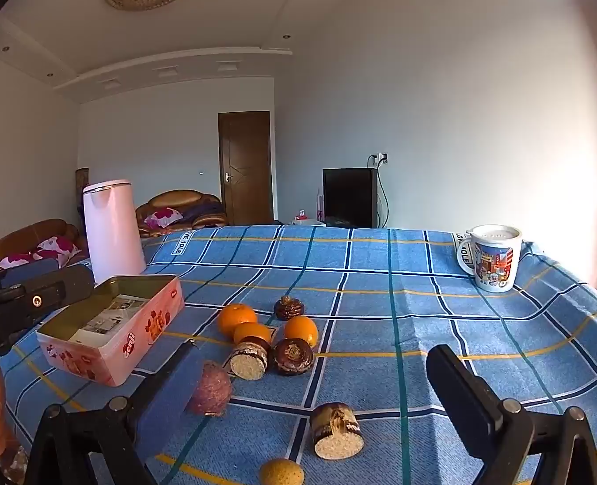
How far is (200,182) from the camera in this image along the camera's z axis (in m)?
4.200

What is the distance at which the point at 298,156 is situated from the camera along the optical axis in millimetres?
3495

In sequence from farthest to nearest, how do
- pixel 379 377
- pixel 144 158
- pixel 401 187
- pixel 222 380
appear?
pixel 144 158
pixel 401 187
pixel 379 377
pixel 222 380

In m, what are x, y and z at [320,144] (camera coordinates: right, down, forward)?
(0.224, -1.052, 2.764)

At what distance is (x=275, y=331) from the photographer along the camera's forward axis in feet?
1.011

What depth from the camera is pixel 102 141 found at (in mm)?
3393

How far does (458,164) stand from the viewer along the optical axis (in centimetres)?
118.0

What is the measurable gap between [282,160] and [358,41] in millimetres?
2541

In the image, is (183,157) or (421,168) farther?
(183,157)

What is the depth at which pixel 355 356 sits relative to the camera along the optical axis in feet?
0.812

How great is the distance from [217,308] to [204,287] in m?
0.088

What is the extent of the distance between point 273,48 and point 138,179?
9.370 ft

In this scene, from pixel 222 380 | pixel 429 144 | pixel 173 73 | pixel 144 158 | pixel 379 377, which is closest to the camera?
pixel 222 380

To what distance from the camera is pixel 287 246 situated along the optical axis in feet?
1.796

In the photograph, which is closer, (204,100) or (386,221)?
(386,221)

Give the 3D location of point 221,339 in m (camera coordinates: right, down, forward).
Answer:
(-0.091, 0.110, 0.290)

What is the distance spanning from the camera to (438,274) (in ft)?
1.438

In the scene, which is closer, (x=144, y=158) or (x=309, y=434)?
(x=309, y=434)

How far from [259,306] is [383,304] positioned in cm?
17.3

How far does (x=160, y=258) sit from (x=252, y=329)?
447 millimetres

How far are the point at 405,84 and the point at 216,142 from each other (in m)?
3.477

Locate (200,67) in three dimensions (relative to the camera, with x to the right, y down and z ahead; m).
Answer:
(-1.522, -2.713, 3.340)

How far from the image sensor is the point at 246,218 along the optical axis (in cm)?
466.3
